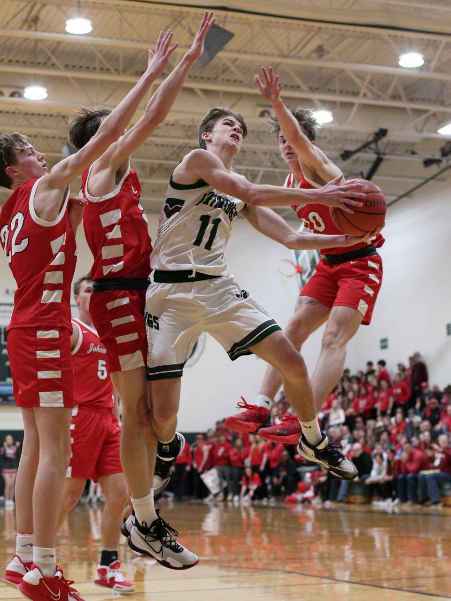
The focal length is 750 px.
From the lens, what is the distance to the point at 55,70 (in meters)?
14.8

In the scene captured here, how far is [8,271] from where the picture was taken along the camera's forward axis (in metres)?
22.2

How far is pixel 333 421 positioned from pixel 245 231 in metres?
7.73

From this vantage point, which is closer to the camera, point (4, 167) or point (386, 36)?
point (4, 167)

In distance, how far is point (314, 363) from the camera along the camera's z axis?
23766 millimetres

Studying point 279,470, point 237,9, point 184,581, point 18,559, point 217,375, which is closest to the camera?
point 18,559

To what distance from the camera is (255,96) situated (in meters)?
17.3

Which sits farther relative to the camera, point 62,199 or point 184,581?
point 184,581

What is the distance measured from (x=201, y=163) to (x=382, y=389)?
51.9 ft

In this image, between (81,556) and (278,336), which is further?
(81,556)

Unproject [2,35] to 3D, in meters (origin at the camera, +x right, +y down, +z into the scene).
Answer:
(-4.49, -5.33, 15.11)

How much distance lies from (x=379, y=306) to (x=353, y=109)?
7.56 m

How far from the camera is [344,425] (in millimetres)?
18391

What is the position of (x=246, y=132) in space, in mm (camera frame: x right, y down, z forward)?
(143, -1150, 5121)

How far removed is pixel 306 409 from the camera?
15.4ft

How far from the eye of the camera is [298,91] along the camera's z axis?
15852 mm

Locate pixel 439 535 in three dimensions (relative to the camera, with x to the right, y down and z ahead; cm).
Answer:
(262, 287, 916)

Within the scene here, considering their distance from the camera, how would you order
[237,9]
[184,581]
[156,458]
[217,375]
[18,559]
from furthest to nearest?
[217,375] > [237,9] > [184,581] > [156,458] > [18,559]

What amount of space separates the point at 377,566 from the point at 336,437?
10.7m

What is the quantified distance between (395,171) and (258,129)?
186 inches

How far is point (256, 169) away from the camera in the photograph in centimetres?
2098

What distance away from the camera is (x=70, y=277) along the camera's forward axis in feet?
14.2

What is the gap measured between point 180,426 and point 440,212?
9995mm
